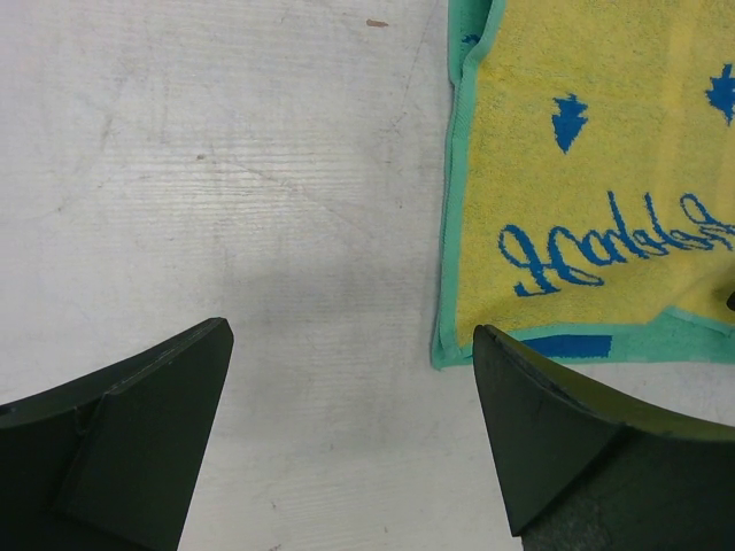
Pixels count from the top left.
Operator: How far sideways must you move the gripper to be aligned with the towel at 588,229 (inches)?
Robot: 5.7 to the right
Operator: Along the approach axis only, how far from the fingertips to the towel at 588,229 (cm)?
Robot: 12.6
